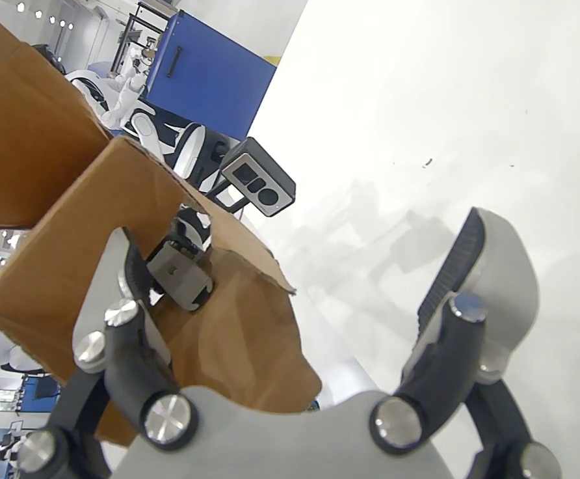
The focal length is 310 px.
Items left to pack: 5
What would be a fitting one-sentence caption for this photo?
A robot gripper reaches over a white surface beside a brown cardboard box.
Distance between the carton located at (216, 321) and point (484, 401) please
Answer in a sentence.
Between the carton located at (216, 321) and point (484, 401), the distance is 112 millimetres.
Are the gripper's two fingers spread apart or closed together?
Spread apart
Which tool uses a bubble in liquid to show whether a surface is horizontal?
A spirit level
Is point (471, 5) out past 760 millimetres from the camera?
no
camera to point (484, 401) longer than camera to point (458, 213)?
no
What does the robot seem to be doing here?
Handling or reaching around a cardboard box
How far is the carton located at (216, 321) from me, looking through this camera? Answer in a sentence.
The camera sees the carton located at (216, 321) at a depth of 157 millimetres.
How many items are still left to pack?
There are 5 items left to pack.
